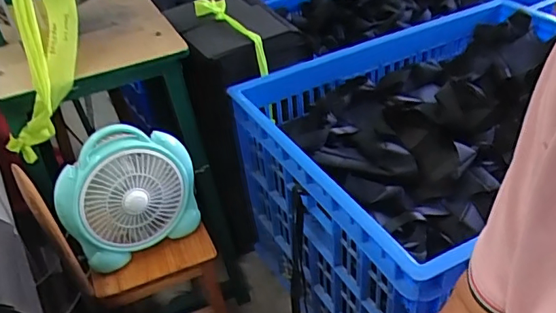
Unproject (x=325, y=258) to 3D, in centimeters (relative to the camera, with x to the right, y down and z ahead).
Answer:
(9.1, 19.4, 98.8)

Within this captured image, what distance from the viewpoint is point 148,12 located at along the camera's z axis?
1.069 m

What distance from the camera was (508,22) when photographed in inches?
49.62

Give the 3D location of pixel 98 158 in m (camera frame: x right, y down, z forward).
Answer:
(-0.305, 0.004, 0.883)

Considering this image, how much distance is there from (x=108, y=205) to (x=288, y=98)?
0.456m

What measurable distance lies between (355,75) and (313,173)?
17.57 inches

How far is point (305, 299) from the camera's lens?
1171 millimetres

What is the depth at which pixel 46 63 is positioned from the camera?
86.4 centimetres

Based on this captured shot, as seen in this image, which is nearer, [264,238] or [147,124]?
[264,238]

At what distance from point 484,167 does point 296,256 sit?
432mm

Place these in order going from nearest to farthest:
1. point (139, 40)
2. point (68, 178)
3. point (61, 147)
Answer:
point (68, 178)
point (139, 40)
point (61, 147)

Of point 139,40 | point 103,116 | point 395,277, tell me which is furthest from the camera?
point 103,116

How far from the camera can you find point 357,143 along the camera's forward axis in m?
1.075

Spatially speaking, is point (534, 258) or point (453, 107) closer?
point (534, 258)

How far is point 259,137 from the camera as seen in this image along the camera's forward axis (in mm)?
1056

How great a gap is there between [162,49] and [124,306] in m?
0.478

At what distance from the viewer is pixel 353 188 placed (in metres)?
0.921

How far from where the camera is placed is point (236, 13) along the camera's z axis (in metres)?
1.299

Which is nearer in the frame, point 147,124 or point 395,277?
point 395,277

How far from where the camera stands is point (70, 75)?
902mm

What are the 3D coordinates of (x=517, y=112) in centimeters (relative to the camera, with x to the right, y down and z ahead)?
(52.8, -9.7, 114.7)

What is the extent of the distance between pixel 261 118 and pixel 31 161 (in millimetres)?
434

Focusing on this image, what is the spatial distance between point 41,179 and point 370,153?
0.642m
